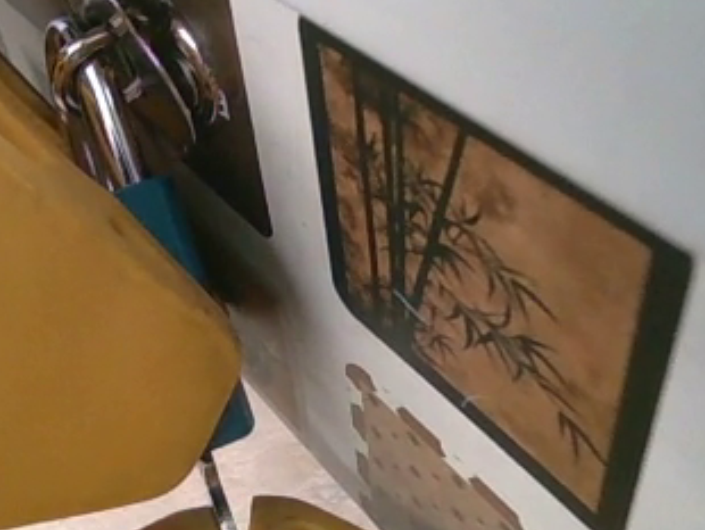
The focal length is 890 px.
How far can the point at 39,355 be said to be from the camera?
0.07 m

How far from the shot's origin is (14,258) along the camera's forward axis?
0.06 m

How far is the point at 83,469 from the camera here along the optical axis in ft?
0.24

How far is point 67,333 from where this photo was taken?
2.64 inches

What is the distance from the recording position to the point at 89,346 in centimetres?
6.9

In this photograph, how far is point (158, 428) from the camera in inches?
3.03

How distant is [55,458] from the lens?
71mm

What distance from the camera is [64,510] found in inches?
2.90
